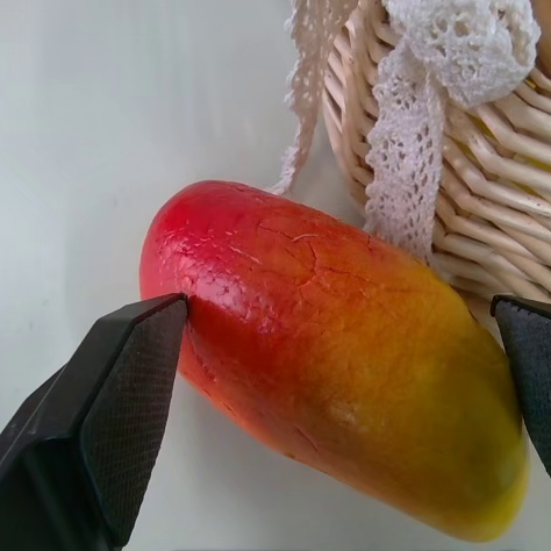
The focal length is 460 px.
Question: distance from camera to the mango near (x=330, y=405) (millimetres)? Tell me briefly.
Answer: The estimated depth of the mango near (x=330, y=405) from the camera is 83 millimetres.

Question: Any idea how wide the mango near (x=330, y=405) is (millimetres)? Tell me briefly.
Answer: The estimated width of the mango near (x=330, y=405) is 49 millimetres.

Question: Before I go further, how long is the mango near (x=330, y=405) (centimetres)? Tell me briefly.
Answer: End to end, the mango near (x=330, y=405) spans about 9.4 centimetres.

